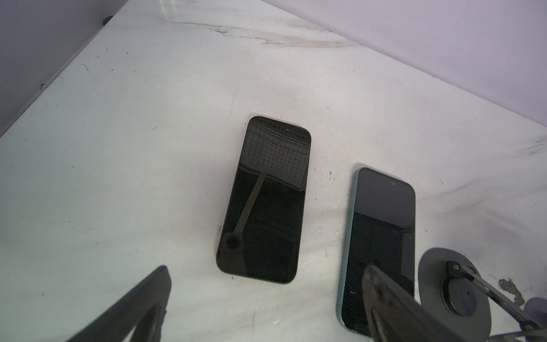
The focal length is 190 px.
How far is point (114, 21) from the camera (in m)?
0.23
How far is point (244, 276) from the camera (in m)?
0.17
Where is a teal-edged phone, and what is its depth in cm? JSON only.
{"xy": [382, 242], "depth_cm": 19.6}
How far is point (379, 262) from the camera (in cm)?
18.9
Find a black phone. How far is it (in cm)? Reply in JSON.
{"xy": [264, 201], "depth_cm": 18.8}
